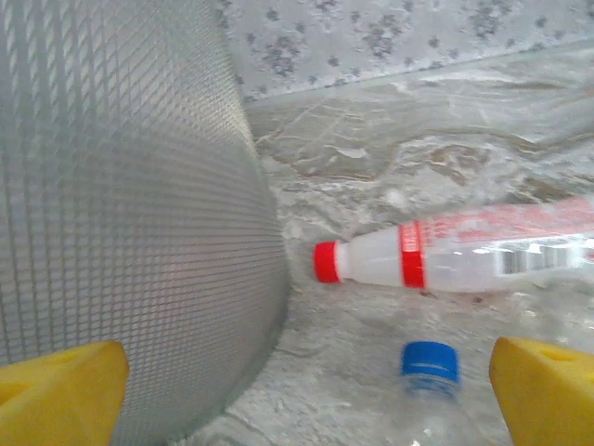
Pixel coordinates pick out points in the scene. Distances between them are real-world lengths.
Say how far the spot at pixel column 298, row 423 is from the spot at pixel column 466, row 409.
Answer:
about 4 in
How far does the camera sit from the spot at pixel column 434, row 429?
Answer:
about 7 in
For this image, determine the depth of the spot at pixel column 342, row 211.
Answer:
about 12 in
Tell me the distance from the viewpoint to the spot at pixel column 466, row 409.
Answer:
about 8 in
